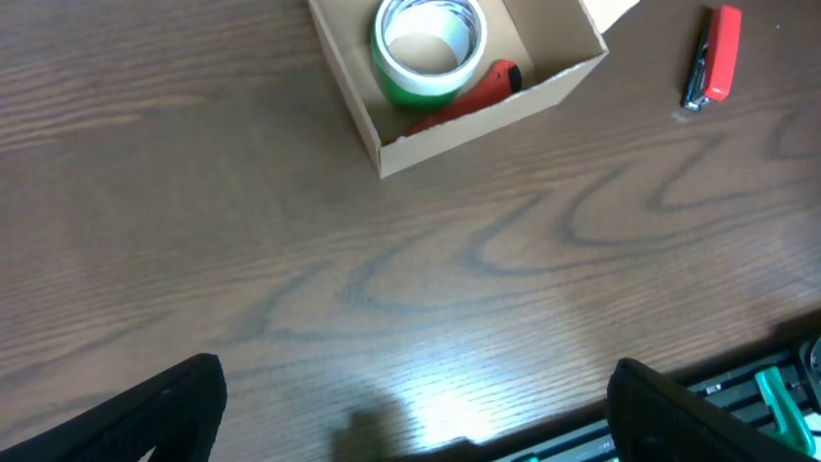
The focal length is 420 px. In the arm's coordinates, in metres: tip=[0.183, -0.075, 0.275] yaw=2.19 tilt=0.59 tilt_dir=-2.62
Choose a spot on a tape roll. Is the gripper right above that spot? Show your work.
Tape roll: pixel (449, 19)
Spot straight below the gripper: (390, 310)
Error right in the picture ≈ 0.047 m
Error up in the picture ≈ 0.254 m
Picture right, in the arm's axes = (cos(yaw), sin(yaw)) = (cos(2.19), sin(2.19)) = (-0.580, 0.814)
Picture up, in the arm's axes = (-sin(yaw), cos(yaw)) = (-0.814, -0.580)
Move = error right · picture right + error up · picture up = 0.047 · (-0.580, 0.814) + 0.254 · (-0.814, -0.580) = (-0.234, -0.109) m
Goal = tip + move = (0.183, -0.075) + (-0.234, -0.109) = (-0.051, -0.184) m
Length of the move = √((-0.234)² + (-0.109)²) = 0.258 m
Lined up (within 0.02 m)? 0.258 ≥ 0.02, so no
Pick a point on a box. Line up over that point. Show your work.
Box: pixel (543, 34)
Spot straight below the gripper: (390, 310)
Error right in the picture ≈ 0.135 m
Error up in the picture ≈ 0.251 m
Picture right, in the arm's axes = (cos(yaw), sin(yaw)) = (cos(2.19), sin(2.19)) = (-0.580, 0.814)
Picture up, in the arm's axes = (-sin(yaw), cos(yaw)) = (-0.814, -0.580)
Move = error right · picture right + error up · picture up = 0.135 · (-0.580, 0.814) + 0.251 · (-0.814, -0.580) = (-0.283, -0.036) m
Goal = tip + move = (0.183, -0.075) + (-0.283, -0.036) = (-0.100, -0.111) m
Length of the move = √((-0.283)² + (-0.036)²) = 0.285 m
Lined up before moving (within 0.02 m)? 0.285 ≥ 0.02, so no
